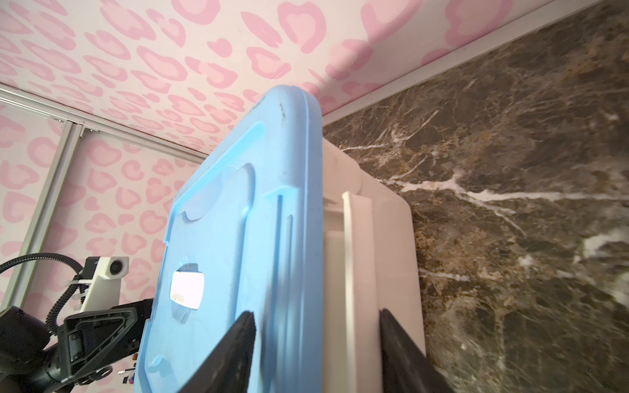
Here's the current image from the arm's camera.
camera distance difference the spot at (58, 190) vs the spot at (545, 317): 40 cm
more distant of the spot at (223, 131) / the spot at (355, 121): the spot at (223, 131)
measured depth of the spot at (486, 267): 18 cm
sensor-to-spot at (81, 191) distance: 60 cm
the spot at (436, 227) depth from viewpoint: 22 cm
